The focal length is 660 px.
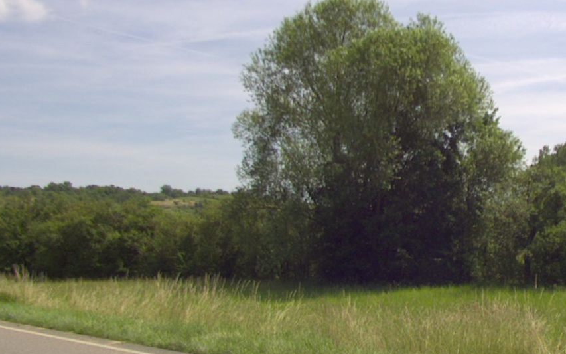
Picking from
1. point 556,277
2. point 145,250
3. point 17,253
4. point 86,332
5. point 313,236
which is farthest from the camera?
point 17,253

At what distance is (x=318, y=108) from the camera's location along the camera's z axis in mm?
35981

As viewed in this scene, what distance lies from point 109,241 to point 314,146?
1970 centimetres

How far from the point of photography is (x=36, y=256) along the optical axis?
5039 cm

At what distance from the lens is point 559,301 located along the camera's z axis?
24.6 m

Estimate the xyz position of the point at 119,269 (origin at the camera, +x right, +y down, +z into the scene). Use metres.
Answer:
(-11.68, 6.63, 50.64)

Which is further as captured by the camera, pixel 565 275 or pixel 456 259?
pixel 456 259

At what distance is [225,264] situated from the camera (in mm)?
44770

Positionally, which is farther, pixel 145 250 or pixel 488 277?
pixel 145 250

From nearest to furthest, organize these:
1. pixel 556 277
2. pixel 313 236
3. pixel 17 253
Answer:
pixel 556 277
pixel 313 236
pixel 17 253

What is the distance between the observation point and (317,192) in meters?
36.5

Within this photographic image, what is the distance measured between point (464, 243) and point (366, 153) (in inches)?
268

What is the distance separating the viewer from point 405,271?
3278cm

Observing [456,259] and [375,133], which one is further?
[456,259]

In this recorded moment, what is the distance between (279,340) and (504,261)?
22.0 m

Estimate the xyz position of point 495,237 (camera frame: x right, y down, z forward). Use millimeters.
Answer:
(11443, 3090, 34246)

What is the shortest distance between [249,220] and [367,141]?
11.9m

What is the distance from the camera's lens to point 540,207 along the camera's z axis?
96.6ft

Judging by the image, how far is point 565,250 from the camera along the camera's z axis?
1118 inches

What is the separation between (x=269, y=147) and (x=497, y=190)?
521 inches

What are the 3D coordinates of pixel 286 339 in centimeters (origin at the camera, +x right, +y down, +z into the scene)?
(8, 268, 1125)

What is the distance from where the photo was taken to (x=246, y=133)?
132ft

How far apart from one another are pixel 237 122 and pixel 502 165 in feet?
52.1
